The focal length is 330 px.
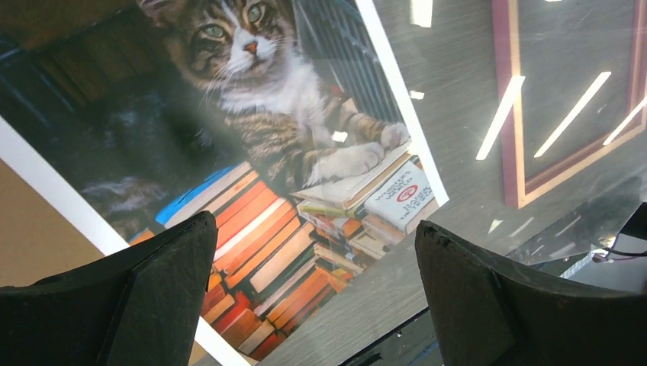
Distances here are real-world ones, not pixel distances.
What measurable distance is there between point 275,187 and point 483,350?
228mm

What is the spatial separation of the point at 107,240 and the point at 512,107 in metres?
0.462

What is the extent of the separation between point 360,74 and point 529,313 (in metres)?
0.273

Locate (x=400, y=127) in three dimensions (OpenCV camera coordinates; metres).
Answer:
(0.079, -0.058, 0.339)

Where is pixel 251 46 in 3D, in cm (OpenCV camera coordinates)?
(-5.7, -10.8, 25.8)

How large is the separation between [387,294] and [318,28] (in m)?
0.296

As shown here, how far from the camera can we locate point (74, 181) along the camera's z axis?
0.226 m

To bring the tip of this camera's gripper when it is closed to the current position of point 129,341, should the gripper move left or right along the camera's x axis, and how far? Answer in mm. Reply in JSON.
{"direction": "left", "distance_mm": 45}

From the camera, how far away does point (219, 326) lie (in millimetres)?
298

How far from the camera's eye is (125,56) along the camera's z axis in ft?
0.734

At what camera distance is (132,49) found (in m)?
0.225

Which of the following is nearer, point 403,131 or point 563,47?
point 403,131

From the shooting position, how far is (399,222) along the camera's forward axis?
1.200ft

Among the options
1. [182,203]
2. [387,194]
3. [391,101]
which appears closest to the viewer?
[182,203]

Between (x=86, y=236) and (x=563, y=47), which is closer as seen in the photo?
(x=86, y=236)

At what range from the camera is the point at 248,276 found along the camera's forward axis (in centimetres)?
30.0

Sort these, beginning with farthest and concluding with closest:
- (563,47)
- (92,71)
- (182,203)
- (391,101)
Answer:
(563,47), (391,101), (182,203), (92,71)

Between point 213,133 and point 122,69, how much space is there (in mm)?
73

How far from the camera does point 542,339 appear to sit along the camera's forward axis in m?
0.063

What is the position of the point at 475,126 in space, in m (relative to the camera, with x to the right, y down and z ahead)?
(0.184, -0.070, 0.397)

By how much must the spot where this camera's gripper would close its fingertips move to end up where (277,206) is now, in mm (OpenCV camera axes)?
(-38, 2, 148)

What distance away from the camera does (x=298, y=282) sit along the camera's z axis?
1.064ft

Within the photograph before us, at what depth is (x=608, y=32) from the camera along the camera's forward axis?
479mm

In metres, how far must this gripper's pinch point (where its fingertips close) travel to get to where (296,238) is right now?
0.168

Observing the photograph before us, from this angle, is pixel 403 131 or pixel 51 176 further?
pixel 403 131

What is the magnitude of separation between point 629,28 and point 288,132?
57.4 centimetres

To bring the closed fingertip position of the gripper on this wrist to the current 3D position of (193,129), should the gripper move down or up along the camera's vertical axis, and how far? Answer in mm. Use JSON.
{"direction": "up", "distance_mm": 60}
